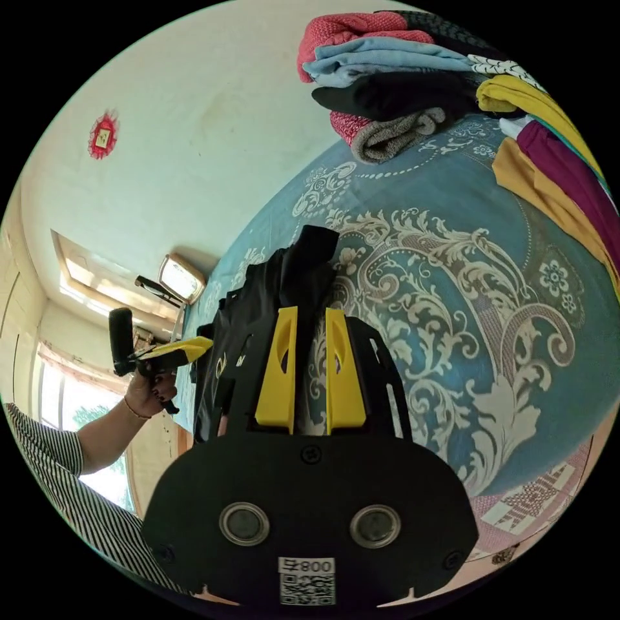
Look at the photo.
Prompt: please estimate depth for the spot at pixel (x=354, y=281)
Response: 23.8 cm

Prompt: Measure the spot at pixel (x=210, y=204) to the spot at pixel (x=250, y=161), straight line.
Response: 29.5 cm

Prompt: Let me know the depth of the spot at pixel (x=261, y=160).
Response: 56.9 cm

Prompt: From this vantage point, how far off is the spot at pixel (x=376, y=294)?
Response: 20.8 cm

